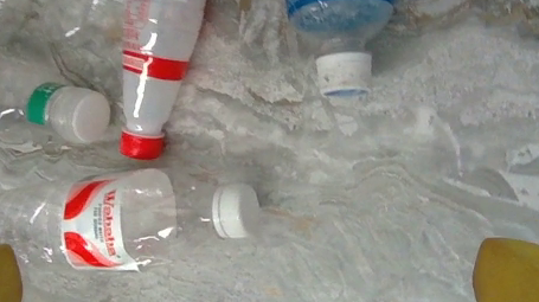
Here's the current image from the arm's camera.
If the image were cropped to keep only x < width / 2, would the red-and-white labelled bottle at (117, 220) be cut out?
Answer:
no
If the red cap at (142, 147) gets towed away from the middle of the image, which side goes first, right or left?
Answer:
left
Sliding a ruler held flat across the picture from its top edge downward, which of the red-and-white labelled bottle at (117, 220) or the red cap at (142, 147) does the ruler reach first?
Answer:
the red cap
